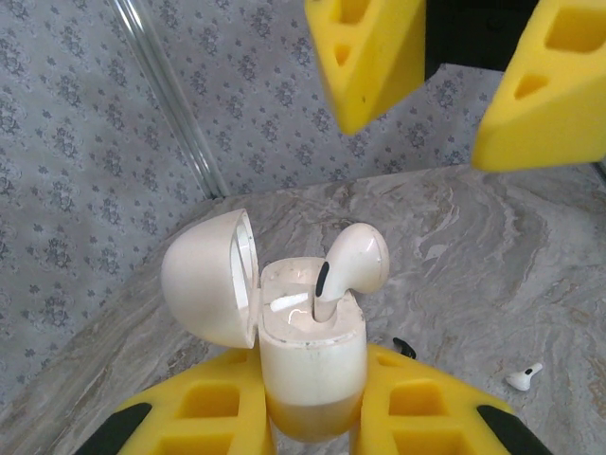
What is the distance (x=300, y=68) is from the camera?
683mm

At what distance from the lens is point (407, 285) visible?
1.385 ft

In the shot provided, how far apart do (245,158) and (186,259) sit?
0.787 m

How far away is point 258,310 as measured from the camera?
0.075 metres

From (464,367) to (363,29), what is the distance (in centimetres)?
30.7

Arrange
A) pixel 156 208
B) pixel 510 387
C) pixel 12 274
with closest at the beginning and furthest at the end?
1. pixel 510 387
2. pixel 12 274
3. pixel 156 208

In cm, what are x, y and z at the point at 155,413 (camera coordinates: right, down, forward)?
(-2.6, 3.2, 6.3)

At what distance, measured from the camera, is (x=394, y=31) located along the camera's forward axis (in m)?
0.106

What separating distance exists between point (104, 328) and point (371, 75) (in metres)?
0.558

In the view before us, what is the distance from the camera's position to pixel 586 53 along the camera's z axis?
74mm

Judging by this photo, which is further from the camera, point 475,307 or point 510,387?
point 475,307

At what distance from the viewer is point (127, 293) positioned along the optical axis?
1.940 feet

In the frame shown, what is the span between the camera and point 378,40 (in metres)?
0.100

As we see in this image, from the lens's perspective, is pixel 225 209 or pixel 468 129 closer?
pixel 468 129

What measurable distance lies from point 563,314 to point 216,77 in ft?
2.277

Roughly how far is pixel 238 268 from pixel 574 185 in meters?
0.550

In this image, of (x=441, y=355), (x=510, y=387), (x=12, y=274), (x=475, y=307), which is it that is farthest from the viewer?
(x=12, y=274)

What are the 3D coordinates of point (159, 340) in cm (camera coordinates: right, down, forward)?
(-18.9, 14.4, 47.2)

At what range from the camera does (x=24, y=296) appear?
0.508 meters

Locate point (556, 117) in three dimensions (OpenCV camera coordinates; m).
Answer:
(0.052, -0.023, 0.077)

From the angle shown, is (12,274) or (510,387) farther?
(12,274)

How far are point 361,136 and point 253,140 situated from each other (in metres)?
0.234

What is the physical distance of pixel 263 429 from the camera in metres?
0.060
